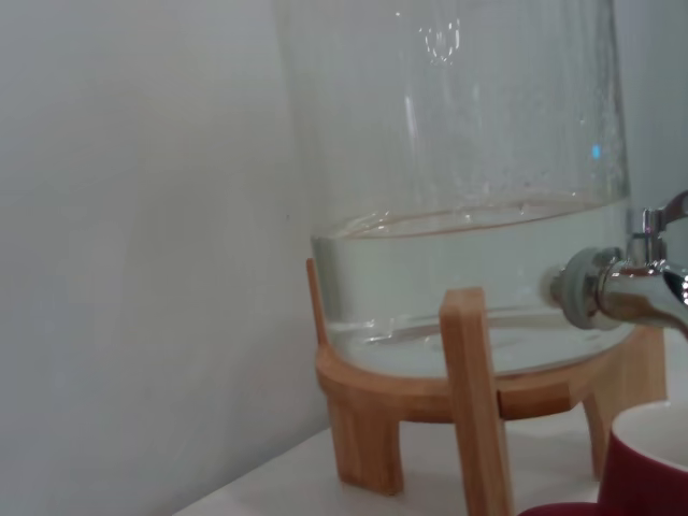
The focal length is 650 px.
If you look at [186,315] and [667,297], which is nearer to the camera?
[667,297]

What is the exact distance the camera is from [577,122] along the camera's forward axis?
255 mm

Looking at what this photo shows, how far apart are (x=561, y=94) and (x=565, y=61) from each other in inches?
0.50

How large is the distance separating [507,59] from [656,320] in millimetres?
110

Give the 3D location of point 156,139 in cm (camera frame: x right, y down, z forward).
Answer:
(-10.4, -7.0, 37.8)

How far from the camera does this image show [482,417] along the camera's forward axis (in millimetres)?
223

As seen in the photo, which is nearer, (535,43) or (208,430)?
(535,43)

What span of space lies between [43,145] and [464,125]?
0.214 metres

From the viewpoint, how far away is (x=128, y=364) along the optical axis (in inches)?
14.80

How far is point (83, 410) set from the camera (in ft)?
1.182

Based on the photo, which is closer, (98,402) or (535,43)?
(535,43)

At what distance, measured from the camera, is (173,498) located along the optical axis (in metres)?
0.401

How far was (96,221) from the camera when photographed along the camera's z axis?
1.172 feet

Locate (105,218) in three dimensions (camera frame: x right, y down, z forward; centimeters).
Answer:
(-12.6, -2.3, 36.1)

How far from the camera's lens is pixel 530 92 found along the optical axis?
9.85 inches

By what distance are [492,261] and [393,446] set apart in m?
0.160

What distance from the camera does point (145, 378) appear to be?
0.384m

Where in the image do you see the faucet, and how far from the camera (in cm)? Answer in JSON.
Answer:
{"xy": [630, 291], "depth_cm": 24.1}
